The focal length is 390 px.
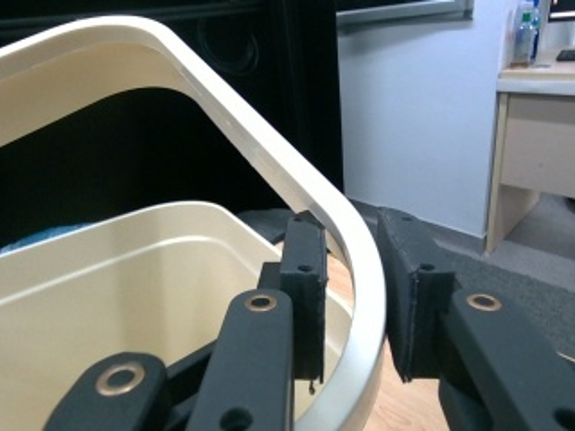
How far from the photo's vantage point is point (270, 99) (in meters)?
1.606

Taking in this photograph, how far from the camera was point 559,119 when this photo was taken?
118.2cm

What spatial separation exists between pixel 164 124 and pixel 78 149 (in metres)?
0.289

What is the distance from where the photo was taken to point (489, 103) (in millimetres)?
1307

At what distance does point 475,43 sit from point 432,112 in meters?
0.290

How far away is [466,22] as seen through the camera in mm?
1254

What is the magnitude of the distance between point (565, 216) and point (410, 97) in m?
0.931

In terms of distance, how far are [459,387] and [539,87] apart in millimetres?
1416

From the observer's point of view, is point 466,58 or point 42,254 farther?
point 466,58

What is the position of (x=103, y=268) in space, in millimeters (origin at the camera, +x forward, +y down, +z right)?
(222, 29, -100)

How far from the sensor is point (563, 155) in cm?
121.8

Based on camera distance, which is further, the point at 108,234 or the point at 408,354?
the point at 108,234

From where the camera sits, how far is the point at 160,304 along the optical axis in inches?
9.46

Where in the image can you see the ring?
[207, 81]

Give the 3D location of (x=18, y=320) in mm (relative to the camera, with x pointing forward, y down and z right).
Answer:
(207, 53, -135)

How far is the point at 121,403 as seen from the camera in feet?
0.176

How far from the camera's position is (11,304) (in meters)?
0.205

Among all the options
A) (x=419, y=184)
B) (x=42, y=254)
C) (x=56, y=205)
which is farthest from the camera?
(x=419, y=184)
